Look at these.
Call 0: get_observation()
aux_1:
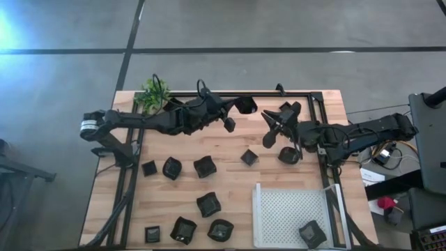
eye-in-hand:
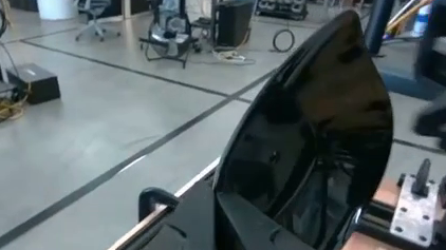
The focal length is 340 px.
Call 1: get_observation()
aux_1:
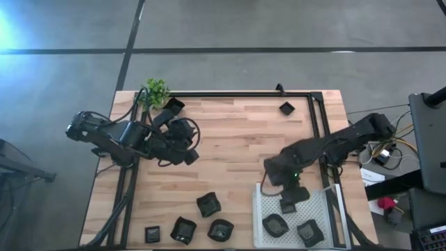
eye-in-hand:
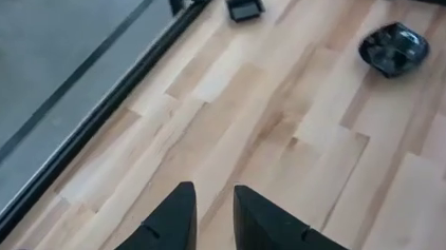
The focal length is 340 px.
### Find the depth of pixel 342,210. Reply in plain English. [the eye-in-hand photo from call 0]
Maybe 15.1 cm.

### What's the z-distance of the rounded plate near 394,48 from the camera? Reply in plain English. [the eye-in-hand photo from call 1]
It's about 51.6 cm away.

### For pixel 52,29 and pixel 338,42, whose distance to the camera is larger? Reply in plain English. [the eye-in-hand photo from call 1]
Pixel 52,29 is farther.

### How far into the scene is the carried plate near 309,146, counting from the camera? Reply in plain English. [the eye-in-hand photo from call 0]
13.3 cm.

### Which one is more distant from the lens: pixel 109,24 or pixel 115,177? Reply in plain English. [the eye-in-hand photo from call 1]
It would be pixel 109,24.

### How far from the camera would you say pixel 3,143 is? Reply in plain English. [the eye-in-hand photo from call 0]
Roughly 232.5 cm.

